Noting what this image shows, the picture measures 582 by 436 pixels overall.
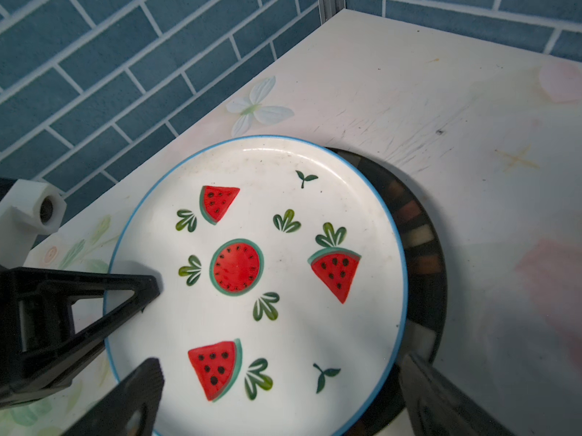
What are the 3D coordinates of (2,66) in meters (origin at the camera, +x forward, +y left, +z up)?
(0.262, 0.321, 0.158)

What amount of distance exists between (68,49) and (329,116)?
32.1 centimetres

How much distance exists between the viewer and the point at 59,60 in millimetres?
286

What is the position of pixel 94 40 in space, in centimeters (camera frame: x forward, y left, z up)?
(29.7, 24.2, 20.4)

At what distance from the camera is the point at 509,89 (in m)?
0.249

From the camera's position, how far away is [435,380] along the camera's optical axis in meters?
0.080

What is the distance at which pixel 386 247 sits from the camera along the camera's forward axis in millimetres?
170

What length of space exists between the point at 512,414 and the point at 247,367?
5.98 inches

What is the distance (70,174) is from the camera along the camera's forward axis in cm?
35.3

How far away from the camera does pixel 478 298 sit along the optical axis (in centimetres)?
16.9

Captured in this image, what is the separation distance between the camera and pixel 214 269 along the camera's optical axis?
199 mm

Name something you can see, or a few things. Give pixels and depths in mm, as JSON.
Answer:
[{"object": "dark plate", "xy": [427, 264], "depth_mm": 164}]

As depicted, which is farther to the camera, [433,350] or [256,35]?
[256,35]

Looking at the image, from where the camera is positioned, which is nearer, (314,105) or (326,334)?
(326,334)

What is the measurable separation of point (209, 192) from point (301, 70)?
240mm

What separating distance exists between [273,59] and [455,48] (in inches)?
10.99

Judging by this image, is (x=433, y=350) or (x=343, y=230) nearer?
(x=433, y=350)

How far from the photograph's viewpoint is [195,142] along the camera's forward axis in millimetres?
346
